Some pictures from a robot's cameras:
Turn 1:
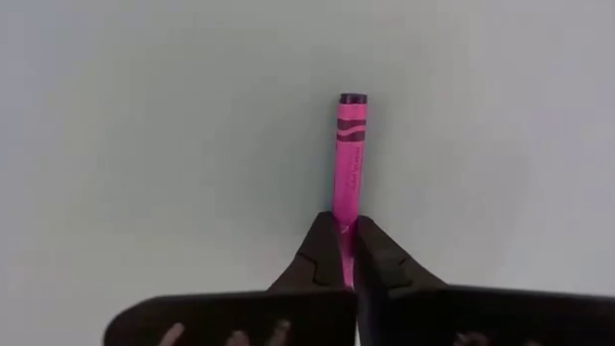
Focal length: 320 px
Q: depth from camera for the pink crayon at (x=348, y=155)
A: approx. 9.5 cm
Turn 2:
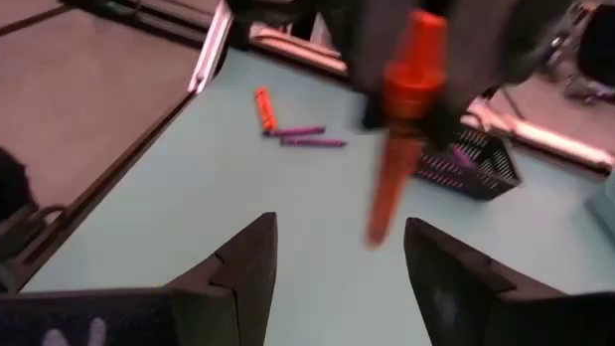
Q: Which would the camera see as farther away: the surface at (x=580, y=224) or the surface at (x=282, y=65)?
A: the surface at (x=282, y=65)
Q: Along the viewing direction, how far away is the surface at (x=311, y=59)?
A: approx. 56.8 cm
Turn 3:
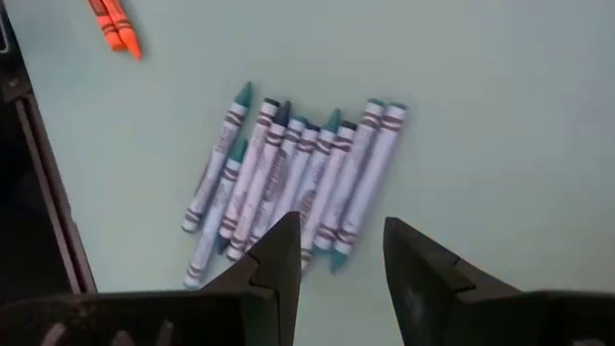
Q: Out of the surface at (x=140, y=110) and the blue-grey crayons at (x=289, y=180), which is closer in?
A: the blue-grey crayons at (x=289, y=180)
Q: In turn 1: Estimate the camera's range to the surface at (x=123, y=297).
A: approx. 10.8 cm
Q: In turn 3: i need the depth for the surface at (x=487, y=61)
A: approx. 14.5 cm
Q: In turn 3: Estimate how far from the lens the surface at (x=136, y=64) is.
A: approx. 19.7 cm
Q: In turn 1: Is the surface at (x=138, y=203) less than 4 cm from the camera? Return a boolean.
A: false
